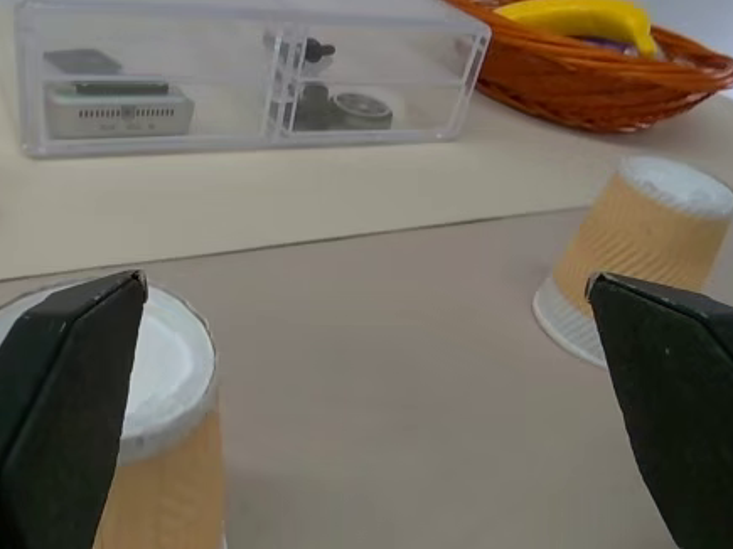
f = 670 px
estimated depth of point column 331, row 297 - 0.318 meters
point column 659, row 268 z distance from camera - 0.299 meters
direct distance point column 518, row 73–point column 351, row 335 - 0.374 meters
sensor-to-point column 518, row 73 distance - 0.581 meters
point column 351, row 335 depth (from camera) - 0.298 meters
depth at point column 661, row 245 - 0.295 meters
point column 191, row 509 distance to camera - 0.153 meters
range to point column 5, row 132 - 0.382 meters
